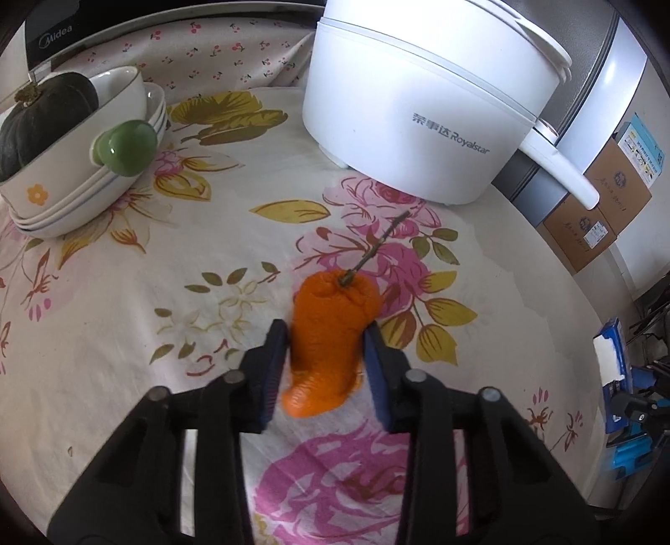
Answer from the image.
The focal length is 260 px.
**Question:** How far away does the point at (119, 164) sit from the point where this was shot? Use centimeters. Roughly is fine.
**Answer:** 9 centimetres.

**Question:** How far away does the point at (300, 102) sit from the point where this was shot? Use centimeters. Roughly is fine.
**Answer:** 27 centimetres.

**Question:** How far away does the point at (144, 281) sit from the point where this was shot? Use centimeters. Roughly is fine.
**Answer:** 12 centimetres.

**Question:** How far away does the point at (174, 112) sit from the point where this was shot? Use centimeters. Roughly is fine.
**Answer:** 21 centimetres.

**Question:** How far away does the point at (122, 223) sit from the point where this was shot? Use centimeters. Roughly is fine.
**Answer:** 14 centimetres.

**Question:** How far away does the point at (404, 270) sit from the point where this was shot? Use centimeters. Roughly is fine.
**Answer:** 17 centimetres.

